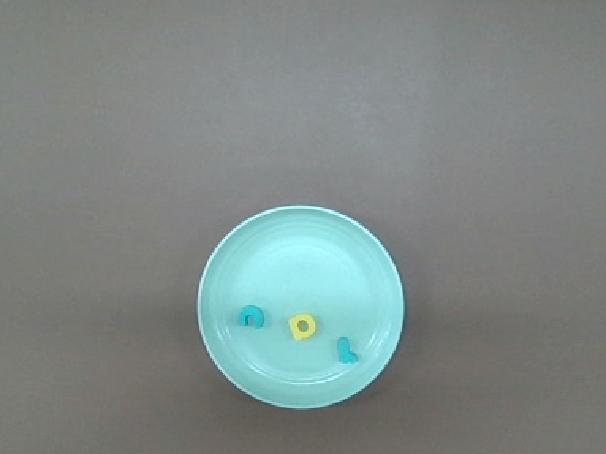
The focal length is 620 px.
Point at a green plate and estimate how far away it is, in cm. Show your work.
Position in the image: (304, 250)
Opposite edges: (196, 307), (404, 307)
Apparent span = 404 − 196 = 208 px
Real span ≈ 19.8 cm
Depth = focal length × real span ÷ apparent span = 620 × 19.8 ÷ 208 = 59.0 cm
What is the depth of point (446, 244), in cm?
59.5
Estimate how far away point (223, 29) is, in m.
0.570
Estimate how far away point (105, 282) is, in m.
0.613
